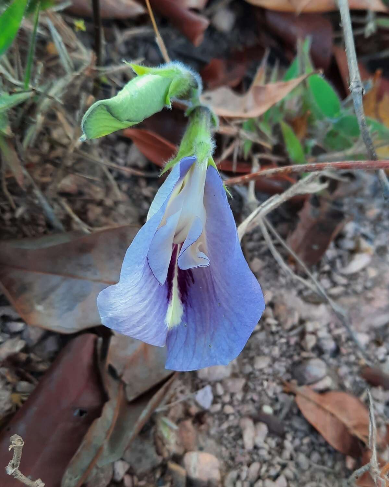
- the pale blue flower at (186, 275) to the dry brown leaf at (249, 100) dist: 7.9 cm
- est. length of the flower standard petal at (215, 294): 4.5 cm
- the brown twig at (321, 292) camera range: 20.9 cm
